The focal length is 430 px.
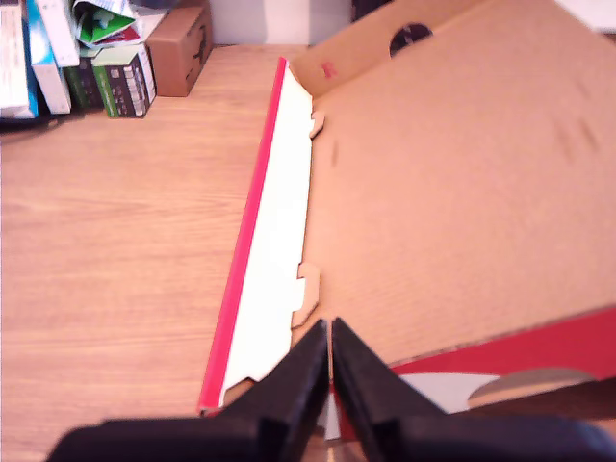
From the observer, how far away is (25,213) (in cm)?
30.4

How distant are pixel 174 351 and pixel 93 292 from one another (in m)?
0.068

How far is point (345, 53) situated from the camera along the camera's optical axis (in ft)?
1.353

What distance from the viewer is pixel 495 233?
18.9 centimetres

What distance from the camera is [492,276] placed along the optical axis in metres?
0.175

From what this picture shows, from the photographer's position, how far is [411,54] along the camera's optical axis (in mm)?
381

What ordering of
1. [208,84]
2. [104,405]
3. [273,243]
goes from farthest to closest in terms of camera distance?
1. [208,84]
2. [273,243]
3. [104,405]

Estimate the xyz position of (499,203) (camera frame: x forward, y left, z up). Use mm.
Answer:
(199, -82, 17)

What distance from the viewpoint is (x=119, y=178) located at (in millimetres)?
336

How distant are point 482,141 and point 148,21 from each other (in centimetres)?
38.3

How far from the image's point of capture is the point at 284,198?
0.277m

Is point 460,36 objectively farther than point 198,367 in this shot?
Yes

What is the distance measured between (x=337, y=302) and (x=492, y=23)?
0.261 m

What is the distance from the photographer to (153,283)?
260 millimetres

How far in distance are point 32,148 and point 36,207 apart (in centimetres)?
8.7

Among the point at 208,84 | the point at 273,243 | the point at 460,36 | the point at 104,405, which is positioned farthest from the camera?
the point at 208,84

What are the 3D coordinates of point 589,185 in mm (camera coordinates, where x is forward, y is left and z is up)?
(179, -111, 22)

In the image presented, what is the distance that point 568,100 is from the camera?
224 mm

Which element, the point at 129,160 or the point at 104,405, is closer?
the point at 104,405

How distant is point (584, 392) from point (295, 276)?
0.155m

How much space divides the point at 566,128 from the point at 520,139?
0.021 m

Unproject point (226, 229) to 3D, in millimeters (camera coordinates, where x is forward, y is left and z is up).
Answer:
(298, 63, 7)
